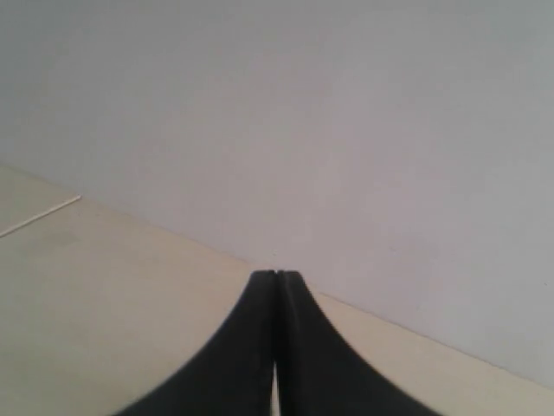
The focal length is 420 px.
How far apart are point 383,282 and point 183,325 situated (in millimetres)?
339

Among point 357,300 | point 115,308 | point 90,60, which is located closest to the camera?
point 115,308

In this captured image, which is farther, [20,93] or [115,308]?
[20,93]

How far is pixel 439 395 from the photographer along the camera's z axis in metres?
0.581

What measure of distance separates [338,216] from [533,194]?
280 millimetres

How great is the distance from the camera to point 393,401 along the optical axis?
62mm

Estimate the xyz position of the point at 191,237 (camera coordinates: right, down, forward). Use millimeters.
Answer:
(-143, 84, 730)

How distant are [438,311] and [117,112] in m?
0.609

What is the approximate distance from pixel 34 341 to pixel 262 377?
44.1 centimetres

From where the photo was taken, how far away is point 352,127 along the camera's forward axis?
24.89 inches

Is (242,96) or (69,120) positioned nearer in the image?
(242,96)

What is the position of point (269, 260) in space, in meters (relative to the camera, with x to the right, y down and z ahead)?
(-0.009, 0.122, 0.720)

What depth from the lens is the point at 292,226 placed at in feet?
2.279

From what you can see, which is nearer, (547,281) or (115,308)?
(115,308)

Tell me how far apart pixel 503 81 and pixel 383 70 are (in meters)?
0.158

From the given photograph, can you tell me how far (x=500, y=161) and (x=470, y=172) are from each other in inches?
1.65

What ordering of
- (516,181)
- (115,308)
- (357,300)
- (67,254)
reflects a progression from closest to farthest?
(115,308), (67,254), (516,181), (357,300)

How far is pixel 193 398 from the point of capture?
0.061 meters

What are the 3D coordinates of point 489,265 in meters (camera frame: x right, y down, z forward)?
(0.329, 0.118, 0.660)

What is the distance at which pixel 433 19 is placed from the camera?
22.66 inches

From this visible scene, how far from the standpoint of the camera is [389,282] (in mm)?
696

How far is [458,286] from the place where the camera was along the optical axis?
0.679m

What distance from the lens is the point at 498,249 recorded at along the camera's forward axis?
651 mm
